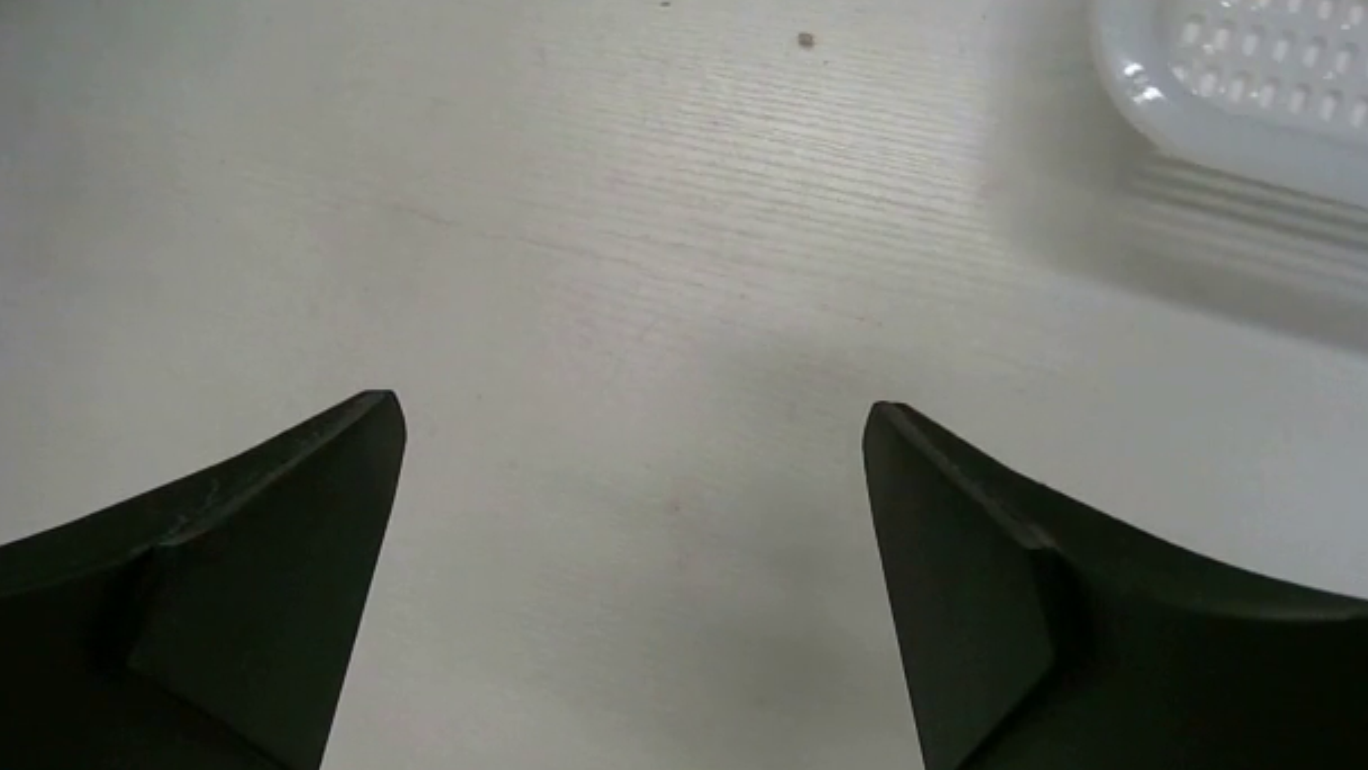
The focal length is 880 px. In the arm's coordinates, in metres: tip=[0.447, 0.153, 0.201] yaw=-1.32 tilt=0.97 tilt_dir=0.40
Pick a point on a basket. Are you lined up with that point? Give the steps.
Basket: pixel (1139, 66)
Where the gripper would land if lowered vertically: (752, 401)
Offset right in the image ≈ 0.105 m
Offset up in the image ≈ 0.085 m
Image right, in the arm's axes = (cos(yaw), sin(yaw)) = (cos(-1.32), sin(-1.32)) = (0.248, -0.969)
Image up, in the arm's axes = (-sin(yaw), cos(yaw)) = (0.969, 0.248)
Move = offset right × image right + offset up × image up = 0.105 × (0.248, -0.969) + 0.085 × (0.969, 0.248) = (0.108, -0.081) m
Goal = tip + move = (0.447, 0.153) + (0.108, -0.081) = (0.555, 0.072) m
Distance to move = √(0.108² + (-0.081)²) = 0.135 m
Lined up (within 0.02 m)? 0.135 ≥ 0.02, so no
